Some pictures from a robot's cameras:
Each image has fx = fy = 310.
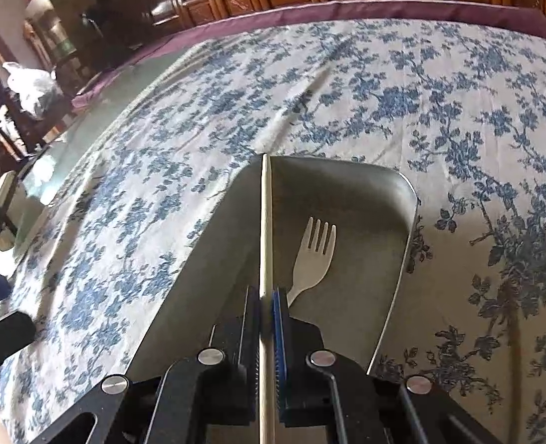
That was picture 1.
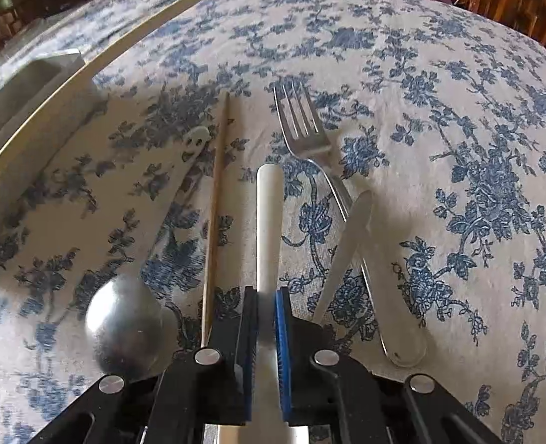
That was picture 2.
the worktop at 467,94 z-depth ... 0.217 m.
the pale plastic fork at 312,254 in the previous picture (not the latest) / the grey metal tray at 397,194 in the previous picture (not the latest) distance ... 0.070 m.
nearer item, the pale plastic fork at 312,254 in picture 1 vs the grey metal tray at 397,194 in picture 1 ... The grey metal tray.
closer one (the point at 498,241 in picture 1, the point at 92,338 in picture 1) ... The point at 498,241 in picture 1.
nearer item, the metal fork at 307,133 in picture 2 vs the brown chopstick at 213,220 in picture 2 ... The brown chopstick.
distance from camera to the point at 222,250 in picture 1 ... 0.207 m.
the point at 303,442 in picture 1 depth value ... 0.146 m.
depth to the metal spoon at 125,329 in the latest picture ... 0.119 m.
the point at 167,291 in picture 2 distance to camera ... 0.140 m.
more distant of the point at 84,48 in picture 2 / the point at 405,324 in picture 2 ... The point at 84,48 in picture 2.
